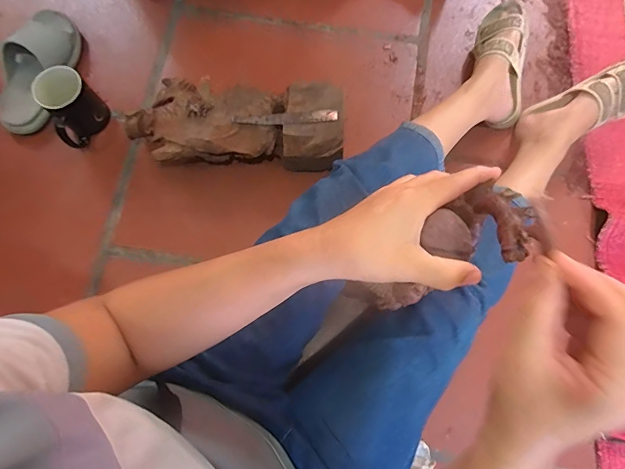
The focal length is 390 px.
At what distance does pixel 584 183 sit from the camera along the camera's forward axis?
697 millimetres

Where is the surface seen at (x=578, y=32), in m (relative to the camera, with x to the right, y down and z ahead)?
(0.542, -0.411, 0.763)

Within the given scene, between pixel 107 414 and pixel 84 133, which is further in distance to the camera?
pixel 84 133

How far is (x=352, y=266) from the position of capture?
0.927 ft

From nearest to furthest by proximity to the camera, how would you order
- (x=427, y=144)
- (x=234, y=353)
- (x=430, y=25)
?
(x=234, y=353)
(x=427, y=144)
(x=430, y=25)

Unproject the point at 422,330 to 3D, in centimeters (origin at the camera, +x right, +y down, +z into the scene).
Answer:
(13.7, 11.8, 47.4)

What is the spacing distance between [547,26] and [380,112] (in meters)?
0.399

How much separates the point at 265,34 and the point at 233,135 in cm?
29.0

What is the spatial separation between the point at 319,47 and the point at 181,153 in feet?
1.190

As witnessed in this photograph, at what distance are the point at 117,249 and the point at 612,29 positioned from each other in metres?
1.058

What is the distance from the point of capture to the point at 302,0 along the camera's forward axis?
80.4cm

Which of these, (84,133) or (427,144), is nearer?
(427,144)

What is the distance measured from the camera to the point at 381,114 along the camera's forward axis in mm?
755

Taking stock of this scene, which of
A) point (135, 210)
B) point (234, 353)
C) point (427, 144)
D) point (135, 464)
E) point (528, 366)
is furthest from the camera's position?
point (135, 210)

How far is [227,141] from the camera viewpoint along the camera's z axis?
66.1 cm

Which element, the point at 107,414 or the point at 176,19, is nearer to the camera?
the point at 107,414

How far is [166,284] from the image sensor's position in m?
0.327

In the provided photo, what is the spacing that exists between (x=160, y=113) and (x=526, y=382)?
666 mm

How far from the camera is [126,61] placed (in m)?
0.811

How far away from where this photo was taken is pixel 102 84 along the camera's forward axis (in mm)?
787

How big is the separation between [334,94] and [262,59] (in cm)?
22.3

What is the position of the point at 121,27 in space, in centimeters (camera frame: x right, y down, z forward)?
(-38.8, -42.4, 82.4)

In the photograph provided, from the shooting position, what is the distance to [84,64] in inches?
30.76
